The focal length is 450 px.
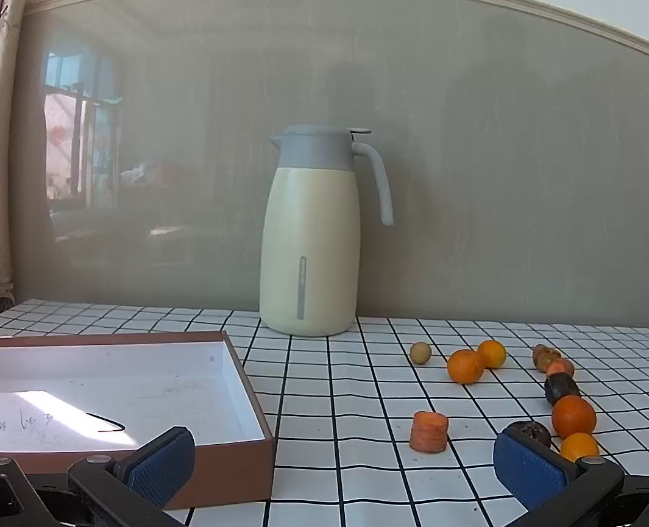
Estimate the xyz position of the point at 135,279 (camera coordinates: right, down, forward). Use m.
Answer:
(-0.311, 0.021, 0.708)

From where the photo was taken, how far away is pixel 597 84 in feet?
2.169

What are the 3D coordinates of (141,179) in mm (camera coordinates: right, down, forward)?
(-293, -141, 687)

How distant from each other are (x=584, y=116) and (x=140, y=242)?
2.541 feet

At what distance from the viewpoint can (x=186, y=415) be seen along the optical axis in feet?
1.166

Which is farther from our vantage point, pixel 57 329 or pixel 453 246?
pixel 453 246

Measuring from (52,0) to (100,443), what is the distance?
2.591 ft

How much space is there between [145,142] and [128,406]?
0.468 meters

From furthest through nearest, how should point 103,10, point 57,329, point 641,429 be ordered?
point 103,10 > point 57,329 > point 641,429

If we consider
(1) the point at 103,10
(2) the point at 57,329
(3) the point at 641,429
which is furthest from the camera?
(1) the point at 103,10

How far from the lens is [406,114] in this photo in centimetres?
67.5

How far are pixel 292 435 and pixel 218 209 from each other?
43.8cm

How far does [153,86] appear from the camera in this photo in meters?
0.665

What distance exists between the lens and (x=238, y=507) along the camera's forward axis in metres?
0.250

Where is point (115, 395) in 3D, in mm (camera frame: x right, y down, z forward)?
(-193, 115, 374)

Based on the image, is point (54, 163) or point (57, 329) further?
point (54, 163)

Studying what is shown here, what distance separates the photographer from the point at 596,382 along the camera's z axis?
0.462 m

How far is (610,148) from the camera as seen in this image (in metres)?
0.678

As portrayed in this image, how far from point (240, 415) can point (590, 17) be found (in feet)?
2.842

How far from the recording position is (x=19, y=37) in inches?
25.10

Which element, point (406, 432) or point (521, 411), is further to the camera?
point (521, 411)

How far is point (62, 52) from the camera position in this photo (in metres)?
0.650

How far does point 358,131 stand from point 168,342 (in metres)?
0.357
